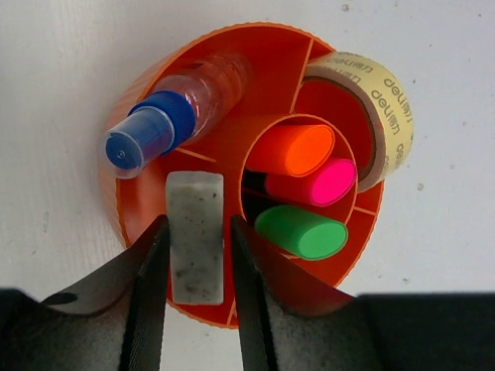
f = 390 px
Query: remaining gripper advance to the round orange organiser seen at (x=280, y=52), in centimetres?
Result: 8.9 cm.
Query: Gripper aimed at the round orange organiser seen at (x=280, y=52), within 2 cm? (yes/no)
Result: No.
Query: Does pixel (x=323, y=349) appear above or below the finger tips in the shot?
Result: Below.
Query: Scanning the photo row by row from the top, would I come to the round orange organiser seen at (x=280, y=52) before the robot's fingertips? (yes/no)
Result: Yes.
